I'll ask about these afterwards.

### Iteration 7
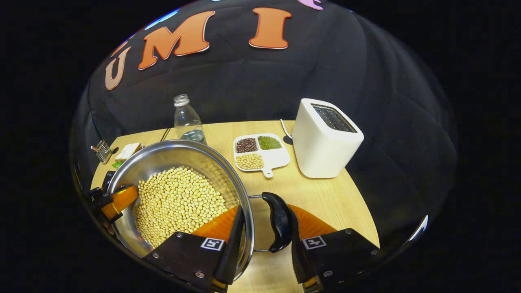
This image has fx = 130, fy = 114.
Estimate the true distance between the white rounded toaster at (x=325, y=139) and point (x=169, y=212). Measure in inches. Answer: Around 12.2 inches
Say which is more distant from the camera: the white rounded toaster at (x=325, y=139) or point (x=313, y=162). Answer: Point (x=313, y=162)
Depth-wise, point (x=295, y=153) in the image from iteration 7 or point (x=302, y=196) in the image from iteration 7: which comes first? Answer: Point (x=302, y=196) in the image from iteration 7
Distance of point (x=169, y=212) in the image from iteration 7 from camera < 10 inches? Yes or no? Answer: Yes

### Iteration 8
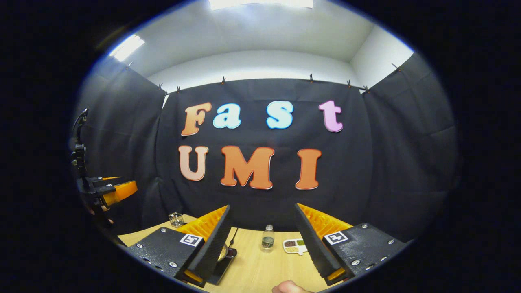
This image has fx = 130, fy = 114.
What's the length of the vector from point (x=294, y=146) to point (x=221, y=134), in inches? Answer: Around 20.1 inches
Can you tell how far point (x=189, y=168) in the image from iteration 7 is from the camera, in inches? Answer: Around 8.0 inches
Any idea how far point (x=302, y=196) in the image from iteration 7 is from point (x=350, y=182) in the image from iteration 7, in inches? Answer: Around 6.4 inches
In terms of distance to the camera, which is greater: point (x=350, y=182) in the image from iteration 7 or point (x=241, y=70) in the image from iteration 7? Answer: Point (x=241, y=70) in the image from iteration 7
